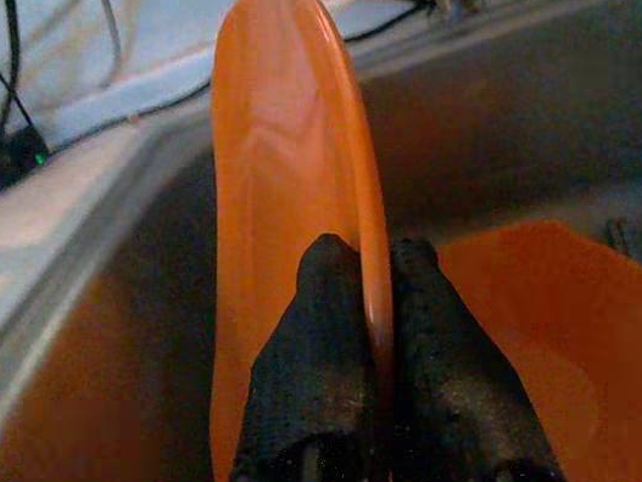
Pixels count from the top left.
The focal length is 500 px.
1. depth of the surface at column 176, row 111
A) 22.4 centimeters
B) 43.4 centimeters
B
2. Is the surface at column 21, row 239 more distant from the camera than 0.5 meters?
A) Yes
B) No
B
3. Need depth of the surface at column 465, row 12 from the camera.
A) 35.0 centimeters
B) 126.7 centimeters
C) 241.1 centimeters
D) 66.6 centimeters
A
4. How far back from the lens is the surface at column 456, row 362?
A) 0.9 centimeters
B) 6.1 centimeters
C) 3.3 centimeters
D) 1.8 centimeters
B
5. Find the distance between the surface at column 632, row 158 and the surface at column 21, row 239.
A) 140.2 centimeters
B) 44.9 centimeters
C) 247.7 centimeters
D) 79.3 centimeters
B
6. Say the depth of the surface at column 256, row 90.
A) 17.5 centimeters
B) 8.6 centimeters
A
